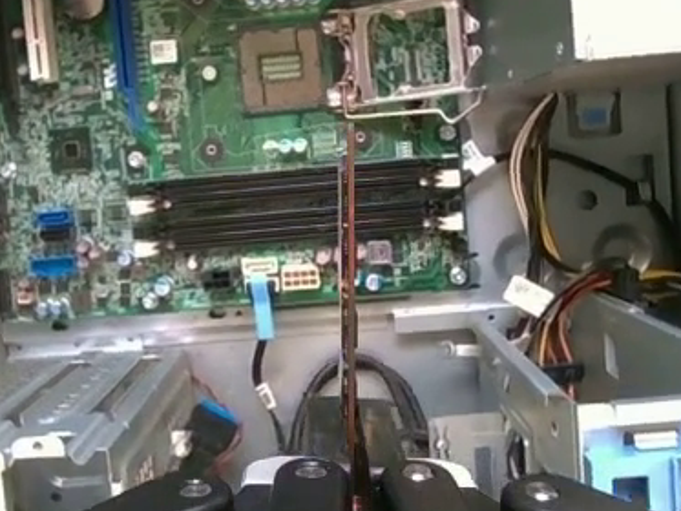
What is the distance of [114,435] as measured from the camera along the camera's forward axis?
255 millimetres

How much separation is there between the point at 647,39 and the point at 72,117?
266 mm

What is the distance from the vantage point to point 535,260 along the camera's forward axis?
0.366 m

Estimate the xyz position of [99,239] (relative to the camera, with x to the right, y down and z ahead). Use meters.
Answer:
(-0.124, -0.008, 0.363)

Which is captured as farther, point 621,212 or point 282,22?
point 621,212

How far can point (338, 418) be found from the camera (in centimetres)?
15.9

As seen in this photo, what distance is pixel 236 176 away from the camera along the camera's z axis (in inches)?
13.91

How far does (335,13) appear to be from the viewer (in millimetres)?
350

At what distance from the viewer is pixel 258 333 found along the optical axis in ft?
1.165

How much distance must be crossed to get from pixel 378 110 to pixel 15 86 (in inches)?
7.16

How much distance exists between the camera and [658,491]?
0.726 ft

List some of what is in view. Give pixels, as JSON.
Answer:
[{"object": "ram", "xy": [345, 309]}]

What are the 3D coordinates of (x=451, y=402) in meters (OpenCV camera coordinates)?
(0.059, 0.078, 0.391)

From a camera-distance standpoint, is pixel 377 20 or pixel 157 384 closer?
pixel 157 384

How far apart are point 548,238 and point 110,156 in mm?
224

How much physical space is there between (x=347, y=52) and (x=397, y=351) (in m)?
0.157

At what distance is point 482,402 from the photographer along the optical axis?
1.225 ft

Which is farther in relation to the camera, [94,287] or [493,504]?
[94,287]
